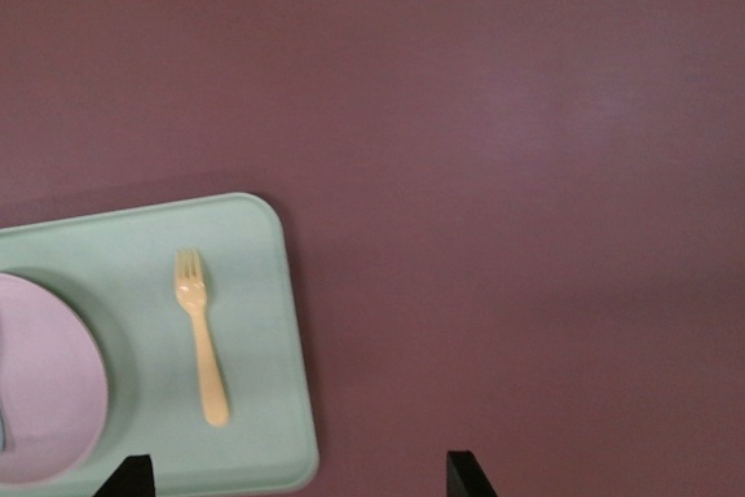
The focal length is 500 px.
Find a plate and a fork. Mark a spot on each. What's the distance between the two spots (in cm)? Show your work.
Plate: pixel (44, 365), depth ~ 43.9 cm
Fork: pixel (192, 294), depth ~ 41.4 cm
Gap in the image plane ~ 15.2 cm
Depth gap = 43.9 - 41.4 = 2.5 cm
Straight-line distance = sqrt(gap in the image plane**2 + depth gap**2) = sqrt(15.2**2 + 2.5**2) = 15.4 cm
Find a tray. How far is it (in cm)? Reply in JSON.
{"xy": [105, 262], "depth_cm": 42.5}
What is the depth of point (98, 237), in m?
0.42
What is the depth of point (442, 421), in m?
0.43
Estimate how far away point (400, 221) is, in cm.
40.4
